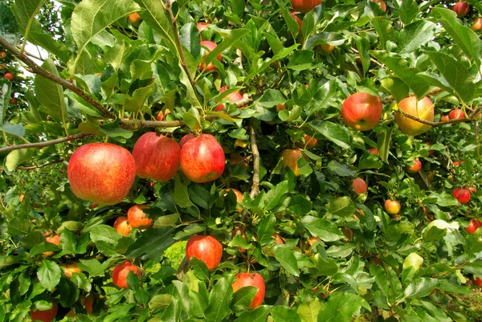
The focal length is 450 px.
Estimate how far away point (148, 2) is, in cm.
47.4
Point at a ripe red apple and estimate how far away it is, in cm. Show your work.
Location: (101, 173)
Edges: (67, 171), (135, 174)
Apparent size = sqrt((135 - 67)^2 + (174 - 171)^2) = 68 px
True size ≈ 8.3 cm
Distance from the camera = focal length * true size / apparent size = 450 * 8.3 / 68 = 54.9 cm
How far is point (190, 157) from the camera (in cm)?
59.5
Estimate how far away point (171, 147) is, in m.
0.62
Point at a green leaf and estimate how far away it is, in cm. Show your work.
Location: (51, 93)
Edges: (43, 62), (63, 123)
Apparent size = sqrt((63 - 43)^2 + (123 - 62)^2) = 64 px
True size ≈ 7.0 cm
Distance from the camera = focal length * true size / apparent size = 450 * 7.0 / 64 = 49.2 cm
